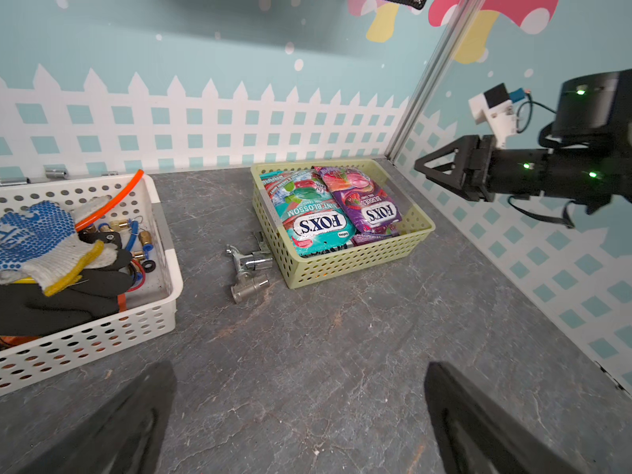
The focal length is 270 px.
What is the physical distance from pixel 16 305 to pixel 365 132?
774mm

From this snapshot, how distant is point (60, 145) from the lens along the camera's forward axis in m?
0.42

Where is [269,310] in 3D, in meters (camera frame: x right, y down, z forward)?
(-0.070, 0.100, 0.386)

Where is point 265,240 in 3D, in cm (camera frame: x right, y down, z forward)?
(-9.1, 0.5, 46.8)

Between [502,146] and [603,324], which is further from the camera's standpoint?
[603,324]

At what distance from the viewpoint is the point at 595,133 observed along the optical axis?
1.009ft

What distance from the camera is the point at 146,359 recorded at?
0.971 ft

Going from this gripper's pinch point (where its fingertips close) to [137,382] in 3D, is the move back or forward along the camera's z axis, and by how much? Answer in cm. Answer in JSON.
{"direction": "back", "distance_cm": 1.9}

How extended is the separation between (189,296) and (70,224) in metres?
0.16

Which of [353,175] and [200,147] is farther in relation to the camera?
[200,147]

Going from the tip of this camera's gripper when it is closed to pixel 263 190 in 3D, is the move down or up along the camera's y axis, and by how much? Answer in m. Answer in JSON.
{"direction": "up", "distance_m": 0.119}

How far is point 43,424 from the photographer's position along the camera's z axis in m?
0.24

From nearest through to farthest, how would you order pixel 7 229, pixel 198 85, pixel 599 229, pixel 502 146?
pixel 7 229 → pixel 502 146 → pixel 198 85 → pixel 599 229

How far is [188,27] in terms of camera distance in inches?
15.89

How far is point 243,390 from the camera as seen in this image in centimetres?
31.0

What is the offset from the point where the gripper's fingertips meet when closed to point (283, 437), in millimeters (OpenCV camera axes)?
(-29, 158, 199)

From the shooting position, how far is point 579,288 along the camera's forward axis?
577 mm

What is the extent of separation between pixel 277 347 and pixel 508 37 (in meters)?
0.76

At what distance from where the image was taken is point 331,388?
1.130ft

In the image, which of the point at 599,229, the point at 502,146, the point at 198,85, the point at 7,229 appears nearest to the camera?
the point at 7,229

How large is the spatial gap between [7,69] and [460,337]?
2.534 feet

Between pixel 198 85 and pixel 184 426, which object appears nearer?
pixel 184 426

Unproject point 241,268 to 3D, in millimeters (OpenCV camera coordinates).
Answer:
(-113, 45, 393)

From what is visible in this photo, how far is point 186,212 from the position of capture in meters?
0.45

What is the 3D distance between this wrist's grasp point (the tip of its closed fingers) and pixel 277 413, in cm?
25.7

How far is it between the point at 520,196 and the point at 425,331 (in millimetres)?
226

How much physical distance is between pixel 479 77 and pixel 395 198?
37.5cm
